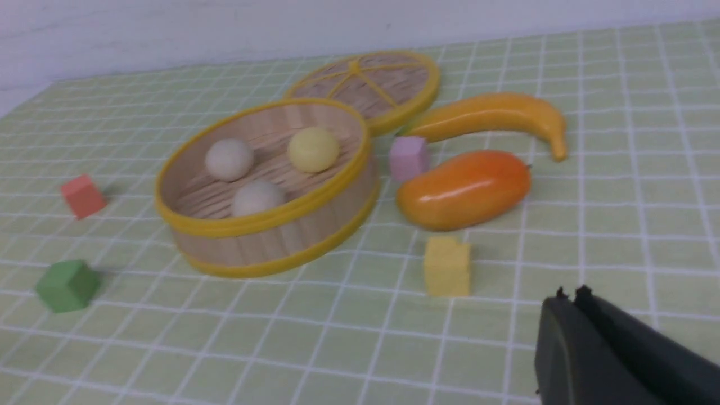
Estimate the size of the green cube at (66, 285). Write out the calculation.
Actual size ≈ 5.4 cm
Edges: (49, 268), (87, 305)
Size in pixels = sqrt((87 - 49)^2 + (305 - 268)^2) = 53 px
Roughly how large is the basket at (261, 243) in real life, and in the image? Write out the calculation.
Actual size ≈ 20.7 cm
Edges: (171, 232), (370, 144)
Size in pixels = sqrt((370 - 171)^2 + (232 - 144)^2) = 218 px
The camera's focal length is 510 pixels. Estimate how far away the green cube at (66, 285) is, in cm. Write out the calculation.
Depth = focal length * actual size / size in pixels = 510 * 5.4 / 53 = 52.0 cm
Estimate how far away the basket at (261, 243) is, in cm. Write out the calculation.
Depth = focal length * actual size / size in pixels = 510 * 20.7 / 218 = 48.4 cm
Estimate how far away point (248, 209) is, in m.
0.460
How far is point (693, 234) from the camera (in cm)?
41.4
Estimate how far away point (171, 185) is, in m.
0.527
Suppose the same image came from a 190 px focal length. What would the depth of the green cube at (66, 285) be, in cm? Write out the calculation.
Depth = focal length * actual size / size in pixels = 190 * 5.4 / 53 = 19.4 cm
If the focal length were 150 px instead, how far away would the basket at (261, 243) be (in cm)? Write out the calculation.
Depth = focal length * actual size / size in pixels = 150 * 20.7 / 218 = 14.2 cm
